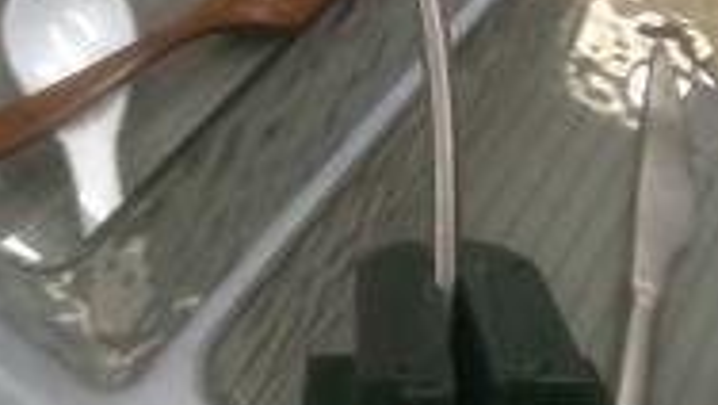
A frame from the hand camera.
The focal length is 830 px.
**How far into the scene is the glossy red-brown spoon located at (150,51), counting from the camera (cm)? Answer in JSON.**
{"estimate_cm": 28.4}

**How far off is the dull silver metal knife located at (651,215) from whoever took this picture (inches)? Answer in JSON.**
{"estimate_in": 11.2}

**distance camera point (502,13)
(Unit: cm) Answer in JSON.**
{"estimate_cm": 24.3}

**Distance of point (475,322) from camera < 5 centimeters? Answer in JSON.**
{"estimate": false}

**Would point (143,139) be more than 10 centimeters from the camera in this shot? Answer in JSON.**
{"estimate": true}

